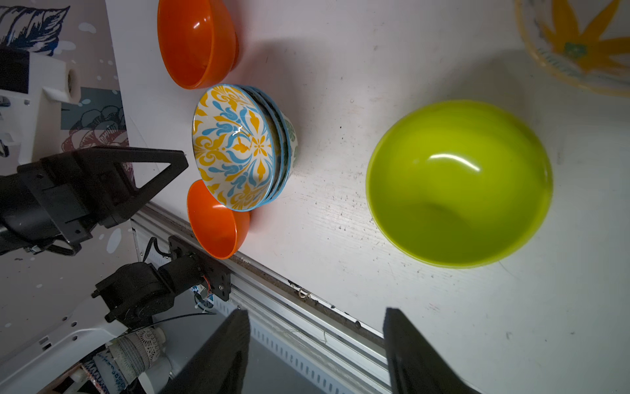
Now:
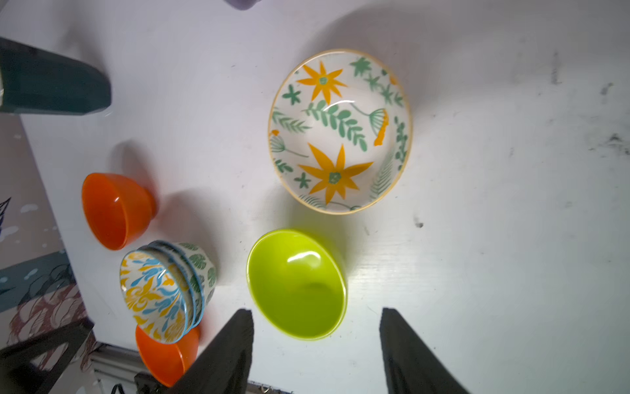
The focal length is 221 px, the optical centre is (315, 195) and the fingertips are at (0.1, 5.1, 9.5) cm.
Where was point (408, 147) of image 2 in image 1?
out of view
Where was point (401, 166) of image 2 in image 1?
out of view
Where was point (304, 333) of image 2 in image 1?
[414, 251]
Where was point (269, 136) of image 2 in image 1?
out of view
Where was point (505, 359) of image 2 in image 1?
out of view
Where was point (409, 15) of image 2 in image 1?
out of view
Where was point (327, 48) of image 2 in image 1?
out of view
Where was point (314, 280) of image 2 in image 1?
[441, 203]
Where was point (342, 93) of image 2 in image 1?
out of view
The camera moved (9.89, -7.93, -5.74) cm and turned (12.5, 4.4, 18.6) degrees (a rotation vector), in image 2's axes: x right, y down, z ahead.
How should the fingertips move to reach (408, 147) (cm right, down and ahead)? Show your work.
In image 1: out of view, so can't triangulate
Depth by eye ≈ 16.8 cm
Right of the camera ≈ 7.1 cm
Down from the camera ≈ -3.4 cm
Offset = (right, down, depth) - fingertips = (7.1, -3.4, 16.8) - (0.1, 5.1, 9.5) = (7.0, -8.5, 7.3) cm
Between the fingers? no
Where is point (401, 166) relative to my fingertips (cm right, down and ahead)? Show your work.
In image 1: out of view, so can't triangulate
Depth by eye ≈ 16.7 cm
Right of the camera ≈ 6.5 cm
Down from the camera ≈ -2.0 cm
Offset = (right, down, depth) - fingertips = (6.5, -2.0, 16.7) - (0.1, 5.1, 9.5) = (6.4, -7.1, 7.2) cm
Between the fingers? no
